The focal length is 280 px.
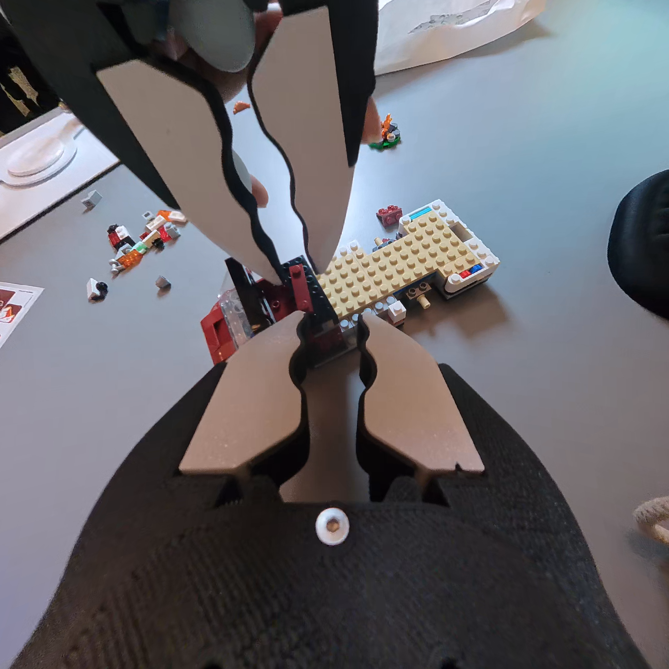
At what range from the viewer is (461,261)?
174 mm

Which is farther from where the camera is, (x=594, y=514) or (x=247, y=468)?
(x=594, y=514)

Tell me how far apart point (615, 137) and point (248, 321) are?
13.14 inches

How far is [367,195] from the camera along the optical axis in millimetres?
243

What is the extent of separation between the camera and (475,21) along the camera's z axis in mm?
295

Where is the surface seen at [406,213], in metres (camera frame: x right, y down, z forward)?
(0.058, -0.099, 0.229)

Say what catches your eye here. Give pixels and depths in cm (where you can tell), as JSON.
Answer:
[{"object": "booklet", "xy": [11, 300], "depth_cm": 24.1}, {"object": "small campfire build", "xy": [387, 135]}, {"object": "white tray", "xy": [36, 160], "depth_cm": 30.8}, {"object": "white bag", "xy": [435, 32], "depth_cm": 29.9}, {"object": "dark red brick", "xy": [389, 216], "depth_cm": 21.8}, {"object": "red cab", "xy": [217, 326], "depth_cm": 16.2}]

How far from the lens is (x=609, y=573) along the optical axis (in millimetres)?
125

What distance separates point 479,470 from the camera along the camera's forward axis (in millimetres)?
63

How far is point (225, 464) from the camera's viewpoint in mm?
63

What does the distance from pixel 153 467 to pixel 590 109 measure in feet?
1.33

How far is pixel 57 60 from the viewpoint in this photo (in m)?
0.07

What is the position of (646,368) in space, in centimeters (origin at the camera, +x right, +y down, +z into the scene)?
(17.6, 1.9, 15.8)

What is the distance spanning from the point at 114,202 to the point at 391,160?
0.901 ft

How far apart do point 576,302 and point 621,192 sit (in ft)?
0.36

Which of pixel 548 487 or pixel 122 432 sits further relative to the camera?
pixel 122 432

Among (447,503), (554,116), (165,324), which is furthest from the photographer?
(554,116)

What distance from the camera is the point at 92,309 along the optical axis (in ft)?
0.74
